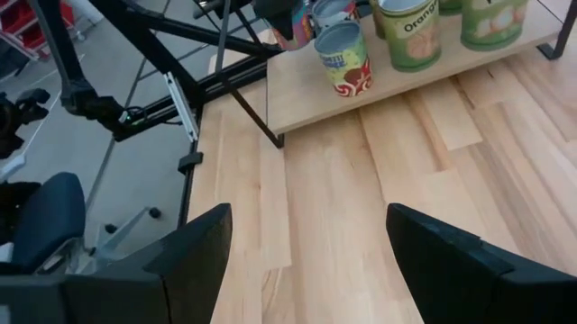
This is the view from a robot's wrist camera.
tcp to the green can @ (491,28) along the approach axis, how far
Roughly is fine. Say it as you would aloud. Two hundred ninety-one millimetres.
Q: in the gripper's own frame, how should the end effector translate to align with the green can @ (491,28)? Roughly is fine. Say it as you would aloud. Right by two hundred thirty-eight millimetres, up by eighty-seven millimetres.
